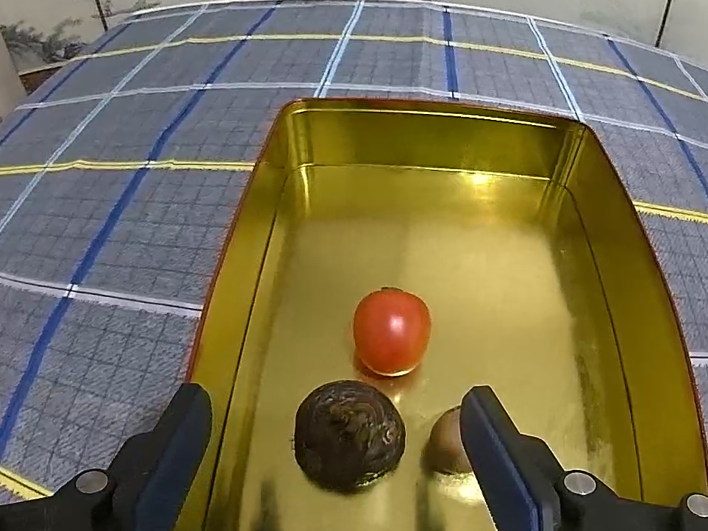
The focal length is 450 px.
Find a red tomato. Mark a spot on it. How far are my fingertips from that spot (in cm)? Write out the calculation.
Where the fingertips would meet: pixel (332, 388), depth ≈ 13.1 cm
Red tomato: pixel (392, 330), depth ≈ 16.7 cm
Forward = object depth − fingertip depth = 16.7 − 13.1 = 3.6 cm
Right of the fingertips ≈ 2.3 cm
Down from the fingertips ≈ -1.3 cm
Distance = √(forward² + right² + down²) = √(3.6² + 2.3² + (-1.3)²) = 4.5 cm
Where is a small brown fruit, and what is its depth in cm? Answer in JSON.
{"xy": [446, 440], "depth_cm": 14.9}
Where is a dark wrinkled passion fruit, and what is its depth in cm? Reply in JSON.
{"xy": [348, 435], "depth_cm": 14.3}
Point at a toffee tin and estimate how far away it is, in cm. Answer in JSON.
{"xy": [612, 231], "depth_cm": 19.2}
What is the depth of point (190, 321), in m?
0.208
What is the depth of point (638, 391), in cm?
15.7
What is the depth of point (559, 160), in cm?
23.9
